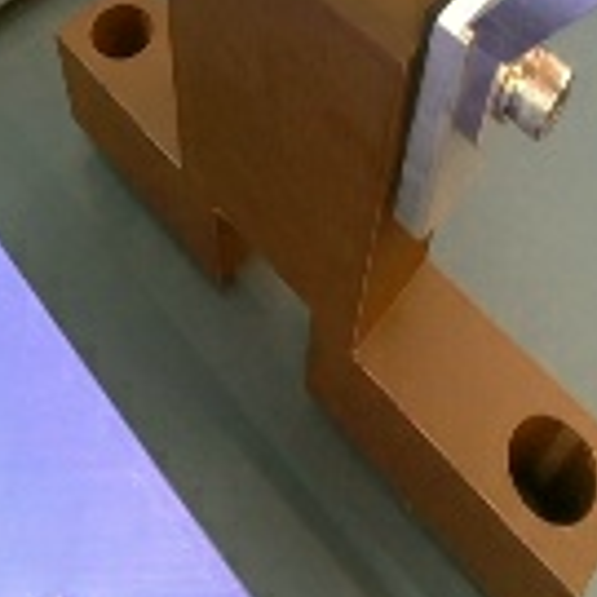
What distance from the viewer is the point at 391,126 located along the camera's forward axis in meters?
0.127

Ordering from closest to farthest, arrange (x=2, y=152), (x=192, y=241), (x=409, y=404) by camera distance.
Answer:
(x=409, y=404)
(x=192, y=241)
(x=2, y=152)

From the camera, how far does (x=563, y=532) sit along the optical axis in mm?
167

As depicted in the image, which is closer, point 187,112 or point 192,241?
point 187,112

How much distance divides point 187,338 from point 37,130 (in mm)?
86

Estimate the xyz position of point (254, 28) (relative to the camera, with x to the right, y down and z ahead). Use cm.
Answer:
(-0.9, -4.2, 14.2)

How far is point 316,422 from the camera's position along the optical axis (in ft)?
0.645

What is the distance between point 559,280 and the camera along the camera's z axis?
0.220 m

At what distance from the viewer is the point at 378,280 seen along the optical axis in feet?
0.550

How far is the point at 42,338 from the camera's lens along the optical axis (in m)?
0.142

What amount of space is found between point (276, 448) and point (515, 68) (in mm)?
106

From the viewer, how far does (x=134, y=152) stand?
0.721 ft

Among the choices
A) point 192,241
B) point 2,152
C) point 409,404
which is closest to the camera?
point 409,404

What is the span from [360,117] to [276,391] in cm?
8.5

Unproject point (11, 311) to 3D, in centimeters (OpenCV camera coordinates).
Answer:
(-6.1, 0.2, 14.4)

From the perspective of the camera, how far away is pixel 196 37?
15.8 centimetres

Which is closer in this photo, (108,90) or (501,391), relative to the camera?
(501,391)

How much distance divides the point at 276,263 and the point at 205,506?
5.2 cm

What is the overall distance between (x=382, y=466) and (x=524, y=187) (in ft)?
0.302

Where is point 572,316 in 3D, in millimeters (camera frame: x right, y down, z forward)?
(82, 4, 214)

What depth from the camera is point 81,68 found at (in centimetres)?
22.3

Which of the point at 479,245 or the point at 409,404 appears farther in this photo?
the point at 479,245

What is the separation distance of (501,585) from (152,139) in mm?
134
